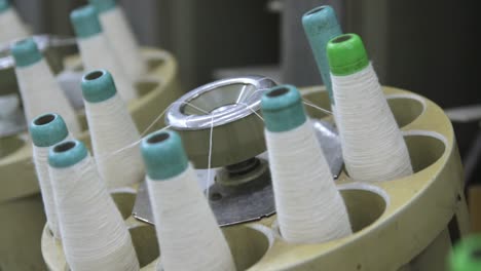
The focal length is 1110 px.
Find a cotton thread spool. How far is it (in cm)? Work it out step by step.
Pixel: (300, 171)
Edge pixels: (275, 87), (321, 241)
Span in the image = √((321 - 275)² + (241 - 87)²) = 161 px
Real span ≈ 9.8 cm
Distance = focal length × real span / span in the image = 1110 × 9.8 / 161 = 67.6 cm
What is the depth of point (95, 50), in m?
0.96
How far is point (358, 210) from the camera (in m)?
0.76
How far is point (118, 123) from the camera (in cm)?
80.8
